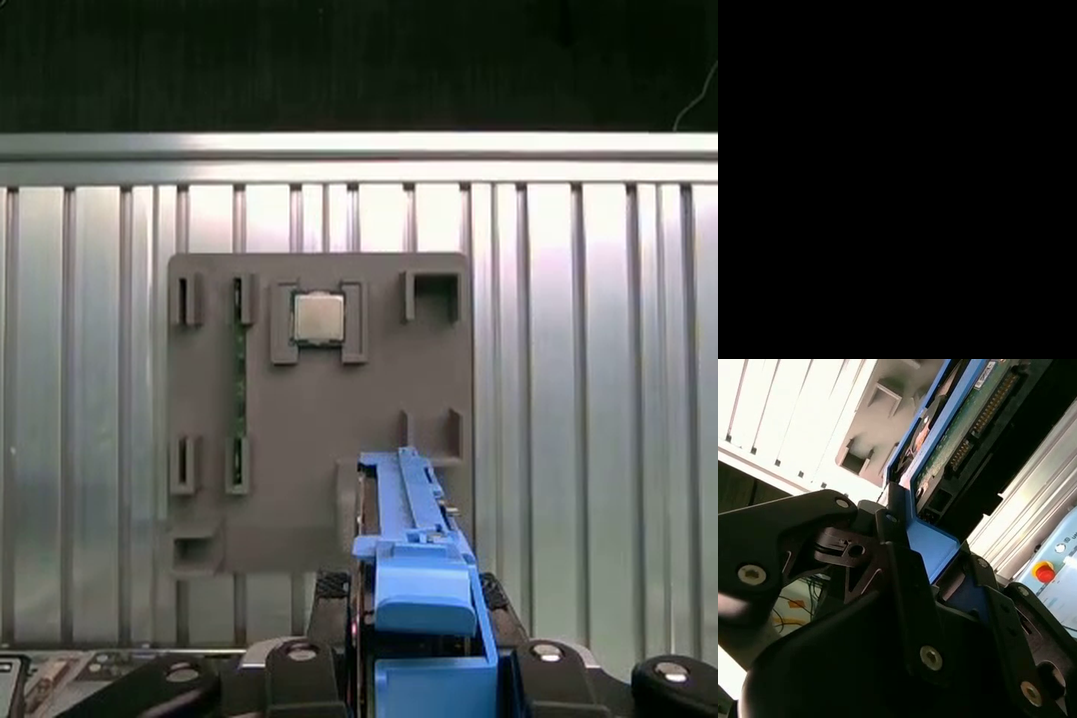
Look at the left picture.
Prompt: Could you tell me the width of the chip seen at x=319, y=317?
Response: 3.5 cm.

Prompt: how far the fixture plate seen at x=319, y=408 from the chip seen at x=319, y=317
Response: 6.2 cm.

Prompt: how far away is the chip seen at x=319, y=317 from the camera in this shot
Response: 45.7 cm.

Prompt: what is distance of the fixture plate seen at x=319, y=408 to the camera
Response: 46.6 cm.

